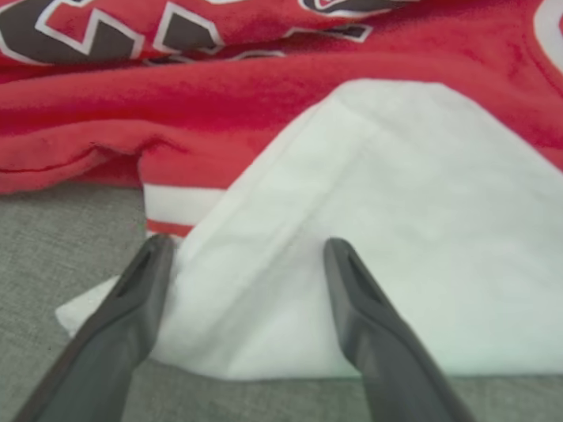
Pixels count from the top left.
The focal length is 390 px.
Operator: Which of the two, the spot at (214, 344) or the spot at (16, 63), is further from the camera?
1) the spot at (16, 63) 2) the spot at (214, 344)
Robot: 1
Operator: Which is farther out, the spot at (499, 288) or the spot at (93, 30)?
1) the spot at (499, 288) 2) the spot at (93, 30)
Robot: 2
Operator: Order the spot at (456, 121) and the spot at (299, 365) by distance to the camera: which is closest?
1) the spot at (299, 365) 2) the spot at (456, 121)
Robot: 1
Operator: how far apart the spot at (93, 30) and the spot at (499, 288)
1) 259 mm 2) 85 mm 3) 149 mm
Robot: 3
